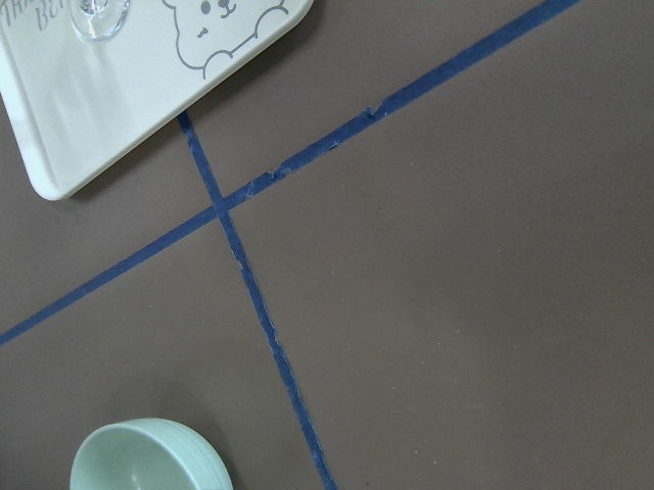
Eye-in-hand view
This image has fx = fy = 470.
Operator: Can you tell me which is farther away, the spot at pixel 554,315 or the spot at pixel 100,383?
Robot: spot at pixel 100,383
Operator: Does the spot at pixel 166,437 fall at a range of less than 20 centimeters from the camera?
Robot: no
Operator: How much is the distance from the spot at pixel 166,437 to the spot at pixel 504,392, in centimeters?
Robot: 21.8
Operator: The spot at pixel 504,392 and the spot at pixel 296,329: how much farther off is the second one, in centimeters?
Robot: 5.5
